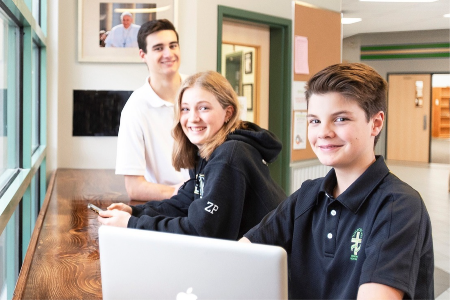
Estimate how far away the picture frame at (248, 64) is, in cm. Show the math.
Opposite edges: (248, 52), (248, 74)
Actual size ~ 20.1 cm
Size in pixels = 74 - 52 = 22 px
Focal length ~ 480 px
Depth = focal length * actual size / size in pixels = 480 * 20.1 / 22 = 438.5 cm
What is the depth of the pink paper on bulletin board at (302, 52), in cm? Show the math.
Opposite edges: (301, 36), (301, 74)
Actual size ~ 35.5 cm
Size in pixels = 74 - 36 = 38 px
Depth = focal length * actual size / size in pixels = 480 * 35.5 / 38 = 448.4 cm
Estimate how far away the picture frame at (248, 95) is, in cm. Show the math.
Opposite edges: (248, 83), (248, 110)
Actual size ~ 24.5 cm
Size in pixels = 110 - 83 = 27 px
Depth = focal length * actual size / size in pixels = 480 * 24.5 / 27 = 435.6 cm
